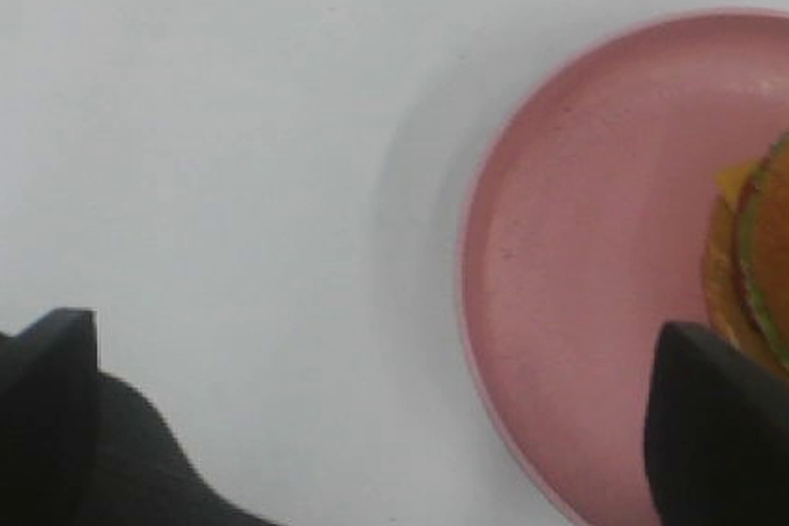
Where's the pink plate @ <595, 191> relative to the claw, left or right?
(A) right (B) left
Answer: (A)
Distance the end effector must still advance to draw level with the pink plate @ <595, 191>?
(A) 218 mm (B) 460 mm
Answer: (A)
